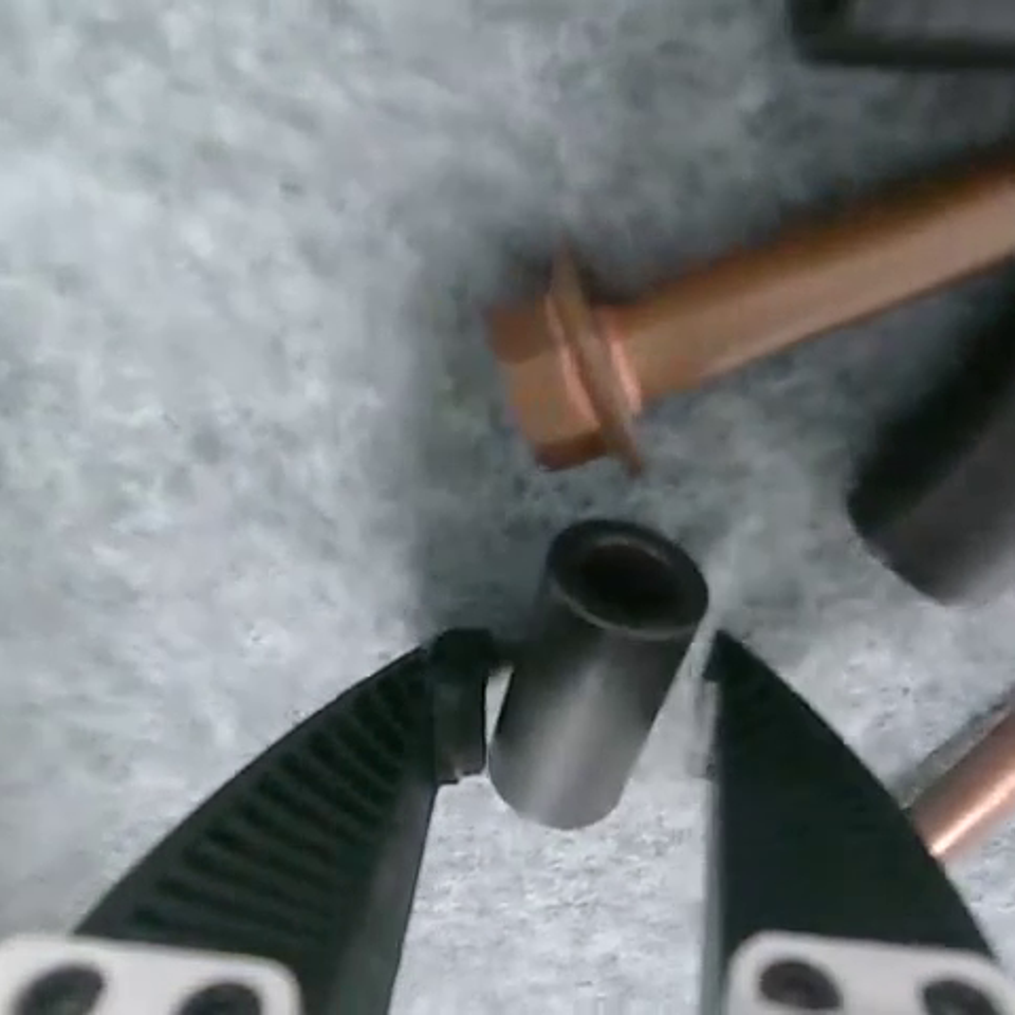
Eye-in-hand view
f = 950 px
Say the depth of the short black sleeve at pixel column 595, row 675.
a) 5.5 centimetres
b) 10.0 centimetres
b) 10.0 centimetres
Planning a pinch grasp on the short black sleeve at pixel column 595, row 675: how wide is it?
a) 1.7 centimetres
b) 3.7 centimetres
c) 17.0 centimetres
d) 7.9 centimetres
a) 1.7 centimetres
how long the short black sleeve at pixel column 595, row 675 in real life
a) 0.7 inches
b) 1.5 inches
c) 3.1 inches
b) 1.5 inches
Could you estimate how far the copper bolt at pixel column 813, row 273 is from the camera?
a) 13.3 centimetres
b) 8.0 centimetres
b) 8.0 centimetres
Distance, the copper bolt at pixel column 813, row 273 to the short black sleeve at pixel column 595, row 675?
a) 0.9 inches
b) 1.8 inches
b) 1.8 inches
